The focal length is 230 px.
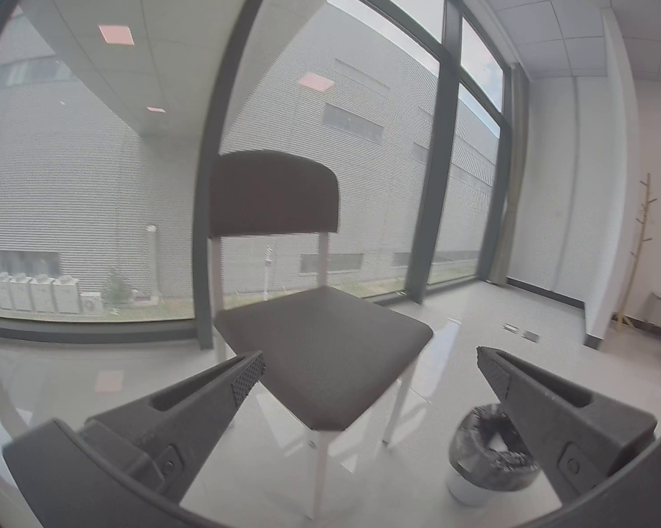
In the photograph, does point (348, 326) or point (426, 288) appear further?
point (426, 288)

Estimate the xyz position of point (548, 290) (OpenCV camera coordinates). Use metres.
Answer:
(2.664, 0.410, 2.069)

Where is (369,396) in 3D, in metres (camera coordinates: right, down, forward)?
(0.052, 0.196, 0.312)

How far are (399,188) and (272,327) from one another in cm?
136.3

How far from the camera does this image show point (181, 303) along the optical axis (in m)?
0.95

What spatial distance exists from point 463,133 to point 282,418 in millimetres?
2436

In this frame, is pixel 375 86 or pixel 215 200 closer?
pixel 215 200

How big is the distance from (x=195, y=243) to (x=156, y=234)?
176mm

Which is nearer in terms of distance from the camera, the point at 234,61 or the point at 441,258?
the point at 234,61

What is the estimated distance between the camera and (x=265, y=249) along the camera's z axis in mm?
1121

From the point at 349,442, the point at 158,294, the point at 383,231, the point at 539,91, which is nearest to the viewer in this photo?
the point at 349,442

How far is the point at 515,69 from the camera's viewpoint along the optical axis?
1.70m

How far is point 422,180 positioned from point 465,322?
111.8cm

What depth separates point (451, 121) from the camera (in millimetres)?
1362

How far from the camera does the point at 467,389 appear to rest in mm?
836

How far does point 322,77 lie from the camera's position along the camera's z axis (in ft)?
3.13

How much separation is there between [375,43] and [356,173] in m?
0.88

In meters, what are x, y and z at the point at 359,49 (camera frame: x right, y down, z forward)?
(0.129, -1.246, 0.985)

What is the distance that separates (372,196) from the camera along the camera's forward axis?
4.521 feet

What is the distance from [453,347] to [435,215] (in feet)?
3.11

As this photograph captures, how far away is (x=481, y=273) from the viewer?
258.8 centimetres

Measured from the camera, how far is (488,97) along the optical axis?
1.79 m

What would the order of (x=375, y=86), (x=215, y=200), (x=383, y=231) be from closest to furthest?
(x=215, y=200) → (x=375, y=86) → (x=383, y=231)
